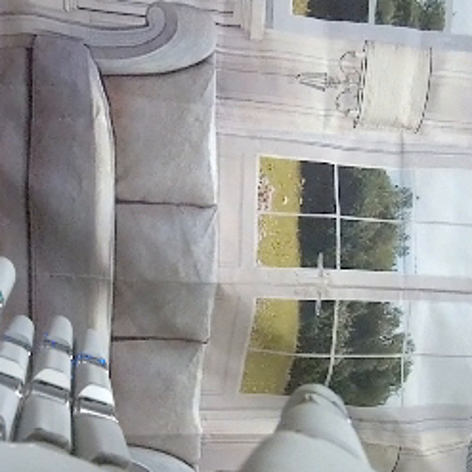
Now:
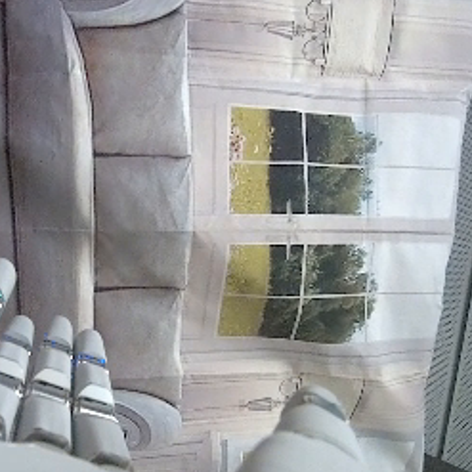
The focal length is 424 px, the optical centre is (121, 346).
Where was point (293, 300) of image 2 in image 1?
[323, 359]
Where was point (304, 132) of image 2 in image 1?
[336, 185]
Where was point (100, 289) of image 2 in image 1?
[116, 338]
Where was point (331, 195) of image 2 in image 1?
[365, 250]
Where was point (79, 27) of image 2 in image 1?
[105, 74]
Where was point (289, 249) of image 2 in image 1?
[319, 305]
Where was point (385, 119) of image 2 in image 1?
[422, 173]
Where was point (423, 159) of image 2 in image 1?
[463, 215]
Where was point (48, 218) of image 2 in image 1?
[65, 264]
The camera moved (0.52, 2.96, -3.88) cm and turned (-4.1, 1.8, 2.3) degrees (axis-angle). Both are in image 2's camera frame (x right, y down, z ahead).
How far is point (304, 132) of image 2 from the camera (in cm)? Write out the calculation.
In image 1: (336, 185)
Lens distortion: small, but non-square pixels can throw off triangulation
Depth ~ 67.1 cm
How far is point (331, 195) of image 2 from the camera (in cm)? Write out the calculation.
In image 1: (365, 250)
Lens distortion: small, but non-square pixels can throw off triangulation
Depth ~ 68.2 cm
